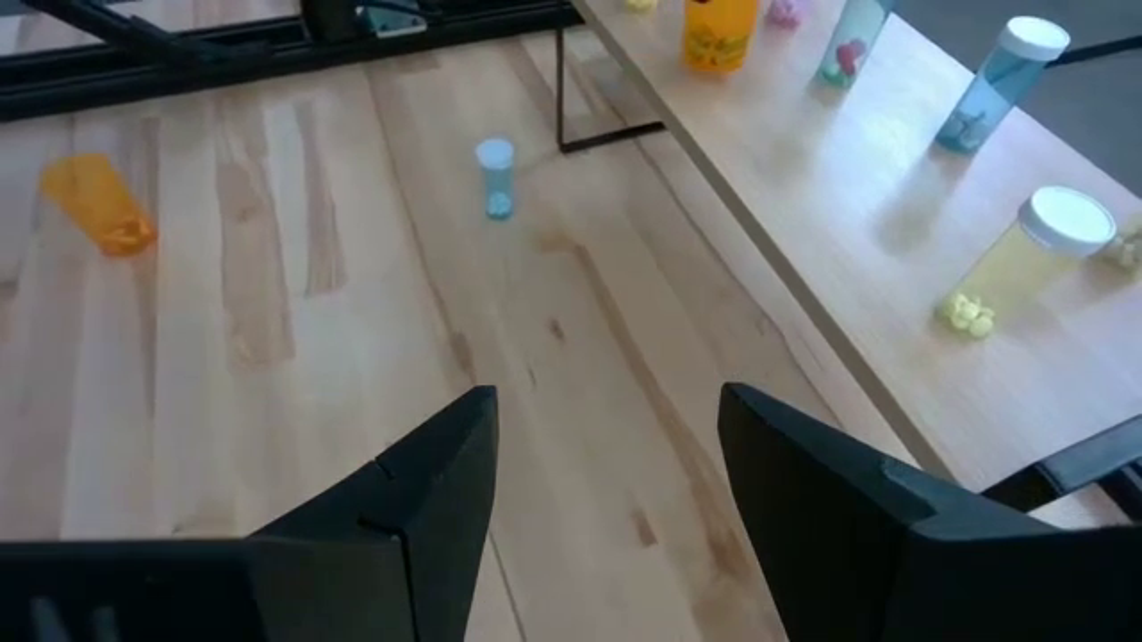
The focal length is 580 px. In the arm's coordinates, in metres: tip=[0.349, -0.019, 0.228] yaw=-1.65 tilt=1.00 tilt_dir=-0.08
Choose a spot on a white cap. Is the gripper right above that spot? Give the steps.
White cap: at (1064, 220)
Going straight down, the gripper lands at: (586, 625)
Gap right in the picture: about 0.153 m
Gap up in the picture: about 0.089 m
Picture right, in the arm's axes = (cos(yaw), sin(yaw)) = (cos(-1.65), sin(-1.65)) = (-0.079, -0.997)
Picture up, in the arm's axes = (-sin(yaw), cos(yaw)) = (0.997, -0.079)
Move = gap right * picture right + gap up * picture up = 0.153 * (-0.079, -0.997) + 0.089 * (0.997, -0.079) = (0.077, -0.160) m
New position = tip + move = (0.349, -0.019) + (0.077, -0.160) = (0.426, -0.179) m
Distance to move = sqrt(0.077^2 + (-0.160)^2) = 0.178 m
Lined up (within 0.02 m)? 0.178 >= 0.02, so no
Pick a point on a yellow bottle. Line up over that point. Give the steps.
Yellow bottle: at (707, 43)
Going straight down, the gripper lands at: (586, 625)
Gap right in the picture: about 0.067 m
Gap up in the picture: about 0.269 m
Picture right, in the arm's axes = (cos(yaw), sin(yaw)) = (cos(-1.65), sin(-1.65)) = (-0.079, -0.997)
Picture up, in the arm's axes = (-sin(yaw), cos(yaw)) = (0.997, -0.079)
Move = gap right * picture right + gap up * picture up = 0.067 * (-0.079, -0.997) + 0.269 * (0.997, -0.079) = (0.263, -0.088) m
New position = tip + move = (0.349, -0.019) + (0.263, -0.088) = (0.612, -0.107) m
Distance to move = sqrt(0.263^2 + (-0.088)^2) = 0.277 m
Lined up before moving (within 0.02 m)? 0.277 >= 0.02, so no
